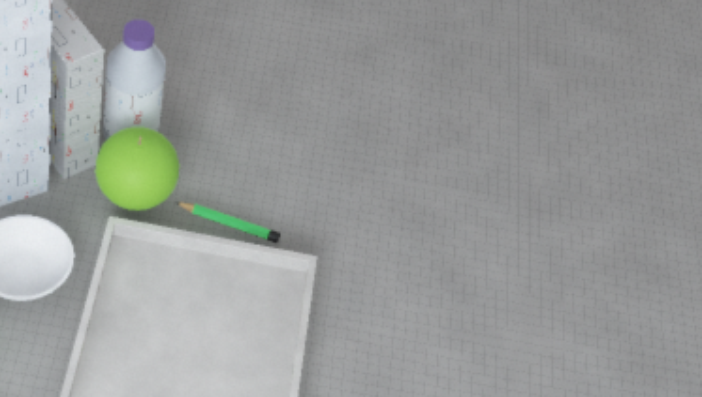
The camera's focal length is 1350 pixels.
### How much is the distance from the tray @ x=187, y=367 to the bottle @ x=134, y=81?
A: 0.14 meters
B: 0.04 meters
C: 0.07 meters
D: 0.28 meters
D

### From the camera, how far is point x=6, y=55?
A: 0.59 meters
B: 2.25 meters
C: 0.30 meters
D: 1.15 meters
D

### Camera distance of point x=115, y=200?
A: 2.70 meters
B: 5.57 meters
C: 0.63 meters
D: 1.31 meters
D

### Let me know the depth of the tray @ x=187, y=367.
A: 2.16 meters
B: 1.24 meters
B

